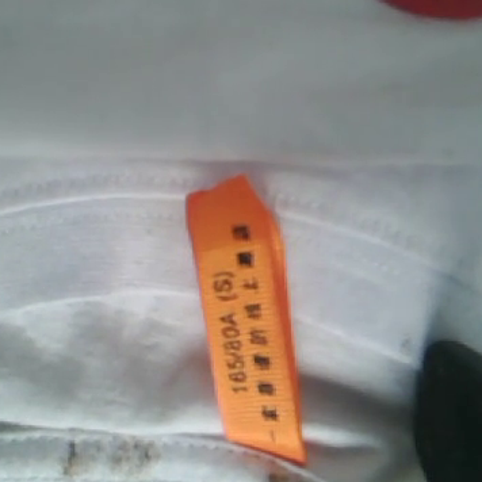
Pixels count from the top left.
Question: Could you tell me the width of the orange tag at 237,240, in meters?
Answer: 0.014

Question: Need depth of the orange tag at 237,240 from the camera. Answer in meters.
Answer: 0.104

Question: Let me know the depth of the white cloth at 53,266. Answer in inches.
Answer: 4.6

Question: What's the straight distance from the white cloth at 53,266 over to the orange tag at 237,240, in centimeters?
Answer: 3.5

